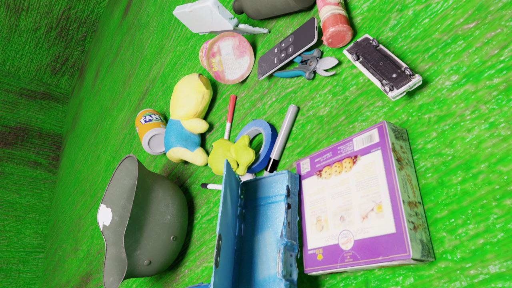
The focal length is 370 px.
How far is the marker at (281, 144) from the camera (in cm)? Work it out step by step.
Edge pixels: (294, 104), (268, 174)
Actual size across the view ≈ 11.7 cm
Size in pixels = √((294 − 268)² + (174 − 104)²) = 75 px
Depth = focal length × actual size / size in pixels = 370 × 11.7 / 75 = 57.7 cm
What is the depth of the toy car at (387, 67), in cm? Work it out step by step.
Edge pixels: (356, 40), (410, 90)
Actual size across the view ≈ 8.8 cm
Size in pixels = √((410 − 356)² + (90 − 40)²) = 74 px
Depth = focal length × actual size / size in pixels = 370 × 8.8 / 74 = 44.0 cm
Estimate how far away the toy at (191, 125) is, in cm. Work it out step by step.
Edge pixels: (192, 73), (185, 161)
Actual size across the view ≈ 19.6 cm
Size in pixels = √((192 − 185)² + (161 − 73)²) = 88 px
Depth = focal length × actual size / size in pixels = 370 × 19.6 / 88 = 82.4 cm
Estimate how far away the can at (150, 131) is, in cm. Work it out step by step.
Edge pixels: (150, 108), (150, 154)
Actual size across the view ≈ 12.2 cm
Size in pixels = 154 − 108 = 46 px
Depth = focal length × actual size / size in pixels = 370 × 12.2 / 46 = 98.1 cm
